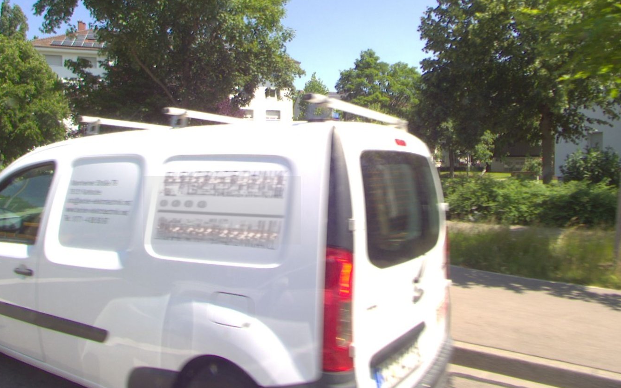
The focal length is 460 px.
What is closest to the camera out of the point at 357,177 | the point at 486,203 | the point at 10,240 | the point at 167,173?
the point at 357,177

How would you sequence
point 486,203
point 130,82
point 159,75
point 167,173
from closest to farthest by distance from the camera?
point 167,173
point 486,203
point 130,82
point 159,75

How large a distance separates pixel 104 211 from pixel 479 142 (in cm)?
1272

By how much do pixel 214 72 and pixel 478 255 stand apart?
12765mm

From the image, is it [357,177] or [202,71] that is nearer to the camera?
[357,177]

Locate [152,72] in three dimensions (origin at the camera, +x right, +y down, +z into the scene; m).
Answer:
(-5.83, -4.30, 16.41)

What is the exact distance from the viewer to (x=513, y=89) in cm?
1434

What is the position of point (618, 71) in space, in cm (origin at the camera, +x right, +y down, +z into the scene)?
(406, -157, 612)

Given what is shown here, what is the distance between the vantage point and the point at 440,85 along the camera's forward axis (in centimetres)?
1431

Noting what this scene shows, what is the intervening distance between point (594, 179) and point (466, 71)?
4.99 meters

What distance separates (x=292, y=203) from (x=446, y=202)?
1397 millimetres

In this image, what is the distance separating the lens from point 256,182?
2.15 m

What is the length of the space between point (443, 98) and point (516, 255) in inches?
347

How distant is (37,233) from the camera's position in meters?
2.81

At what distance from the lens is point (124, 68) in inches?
675

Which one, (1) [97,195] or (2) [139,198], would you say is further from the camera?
(1) [97,195]

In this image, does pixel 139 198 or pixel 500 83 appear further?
pixel 500 83

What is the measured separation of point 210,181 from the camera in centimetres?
225

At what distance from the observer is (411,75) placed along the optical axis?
221 ft

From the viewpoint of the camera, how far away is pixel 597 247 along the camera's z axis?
6266 millimetres

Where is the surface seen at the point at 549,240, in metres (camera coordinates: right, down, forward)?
(3.29, 0.61, 6.47)

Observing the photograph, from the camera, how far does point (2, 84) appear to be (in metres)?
28.6

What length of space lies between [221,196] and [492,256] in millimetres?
5210
